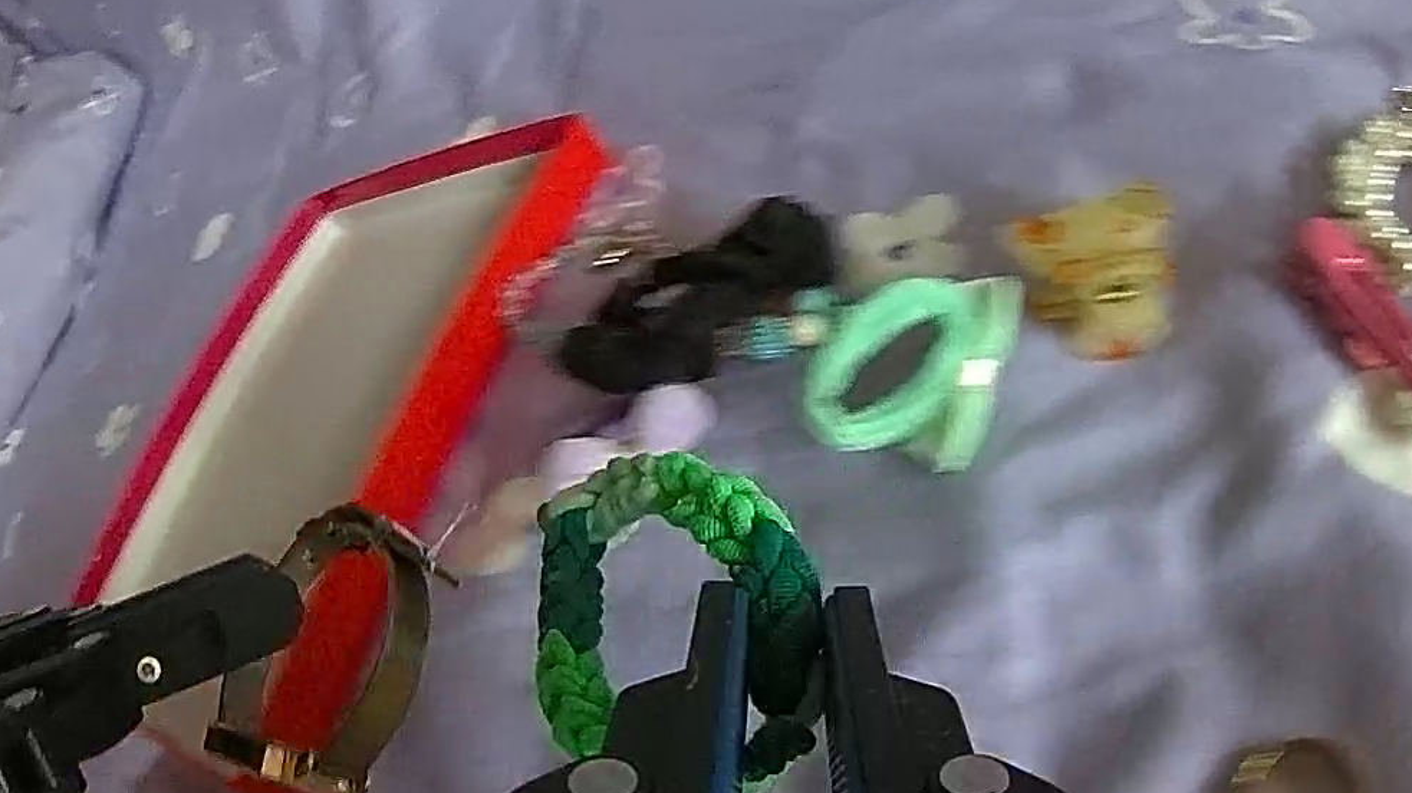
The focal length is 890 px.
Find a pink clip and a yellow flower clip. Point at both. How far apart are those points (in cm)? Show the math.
Pink clip: pixel (1382, 316), depth ≈ 16.5 cm
Yellow flower clip: pixel (1102, 266), depth ≈ 19.5 cm
Offset across the image ≈ 6.2 cm
Depth offset = 19.5 − 16.5 = 3.0 cm
Total distance = √(offset across the image² + depth offset²) = √(6.2² + 3.0²) = 6.9 cm
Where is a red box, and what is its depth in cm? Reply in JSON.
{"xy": [384, 374], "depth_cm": 34.4}
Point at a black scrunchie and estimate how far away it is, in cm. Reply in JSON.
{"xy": [700, 295], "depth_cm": 23.6}
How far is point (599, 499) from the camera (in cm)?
13.8
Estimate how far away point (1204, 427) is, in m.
0.179
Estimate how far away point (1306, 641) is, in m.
0.141
